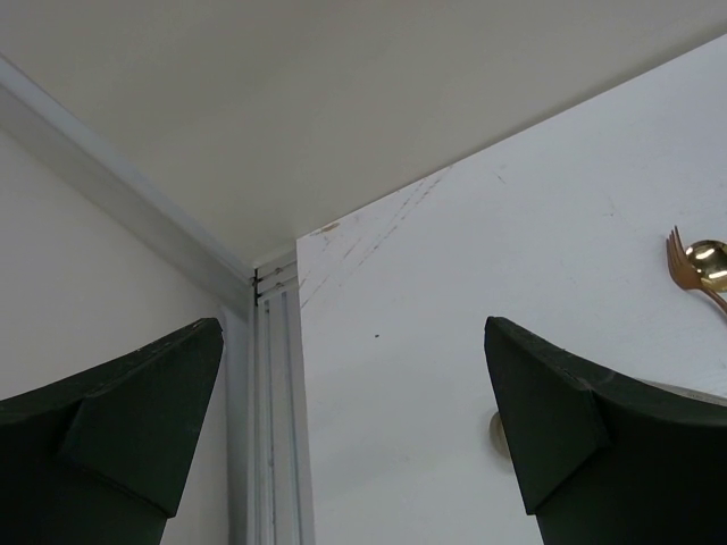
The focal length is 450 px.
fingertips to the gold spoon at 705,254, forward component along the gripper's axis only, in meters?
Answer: 0.164 m
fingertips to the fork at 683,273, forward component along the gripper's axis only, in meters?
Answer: 0.160 m
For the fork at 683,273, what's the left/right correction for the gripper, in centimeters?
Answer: Right by 27.9 cm
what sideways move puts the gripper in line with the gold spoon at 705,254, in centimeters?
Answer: Right by 29.0 cm
